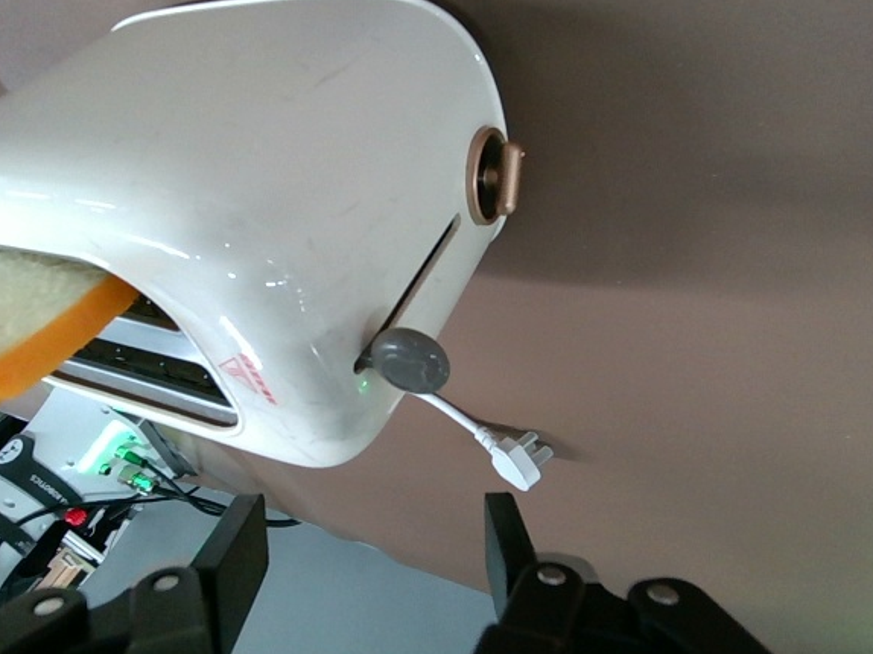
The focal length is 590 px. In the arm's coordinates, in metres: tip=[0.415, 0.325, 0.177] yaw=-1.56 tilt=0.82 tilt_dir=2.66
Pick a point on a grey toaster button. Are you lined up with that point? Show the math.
Grey toaster button: at (406, 362)
Going straight down, the gripper lands at: (569, 154)
Error right in the picture ≈ -0.010 m
Error up in the picture ≈ 0.013 m, ignoring height (the point only appears below the landing spot because of the viewpoint)
Picture right, in the arm's axes = (cos(yaw), sin(yaw)) = (cos(-1.56), sin(-1.56)) = (0.011, -1.000)
Picture up, in the arm's axes = (-sin(yaw), cos(yaw)) = (1.000, 0.011)
Move = error right × picture right + error up × picture up = -0.010 × (0.011, -1.000) + 0.013 × (1.000, 0.011) = (0.013, 0.010) m
New position = tip + move = (0.415, 0.325) + (0.013, 0.010) = (0.428, 0.335) m
Distance to move = √(0.013² + 0.010²) = 0.016 m
Lined up (within 0.02 m)? 0.016 < 0.02, so yes
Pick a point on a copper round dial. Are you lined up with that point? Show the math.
Copper round dial: at (495, 180)
Going straight down, the gripper lands at: (569, 154)
Error right in the picture ≈ -0.020 m
Error up in the picture ≈ 0.008 m, ignoring height (the point only appears below the landing spot because of the viewpoint)
Picture right, in the arm's axes = (cos(yaw), sin(yaw)) = (cos(-1.56), sin(-1.56)) = (0.011, -1.000)
Picture up, in the arm's axes = (-sin(yaw), cos(yaw)) = (1.000, 0.011)
Move = error right × picture right + error up × picture up = -0.020 × (0.011, -1.000) + 0.008 × (1.000, 0.011) = (0.008, 0.020) m
New position = tip + move = (0.415, 0.325) + (0.008, 0.020) = (0.423, 0.345) m
Distance to move = √(0.008² + 0.020²) = 0.022 m
Lined up (within 0.02 m)? 0.022 ≥ 0.02, so no
